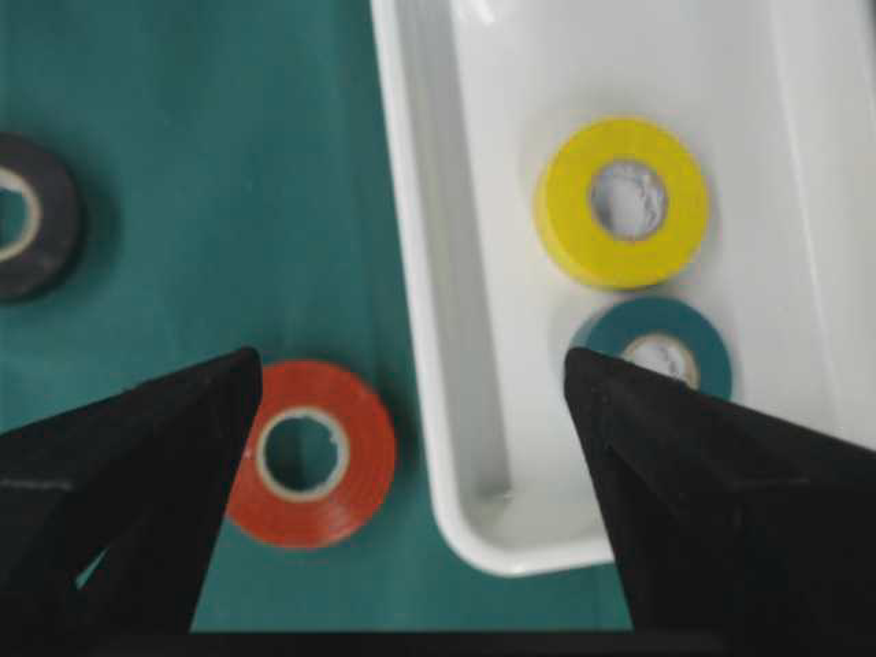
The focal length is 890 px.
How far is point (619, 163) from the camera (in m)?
0.382
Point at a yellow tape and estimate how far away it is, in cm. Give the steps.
Pixel: (600, 259)
Edges: (562, 267), (683, 146)
Span in pixels = √((683 - 562)² + (267 - 146)²) = 171 px
Actual span ≈ 7.5 cm
Depth = focal length · actual span / span in pixels = 890 · 7.5 / 171 = 39.0 cm
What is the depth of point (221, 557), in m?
0.357
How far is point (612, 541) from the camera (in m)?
0.133
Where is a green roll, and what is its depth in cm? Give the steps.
Pixel: (659, 334)
Edges: (598, 314), (728, 359)
Span in pixels = √((728 - 598)² + (359 - 314)²) = 138 px
Actual span ≈ 6.0 cm
Depth = focal length · actual span / span in pixels = 890 · 6.0 / 138 = 38.7 cm
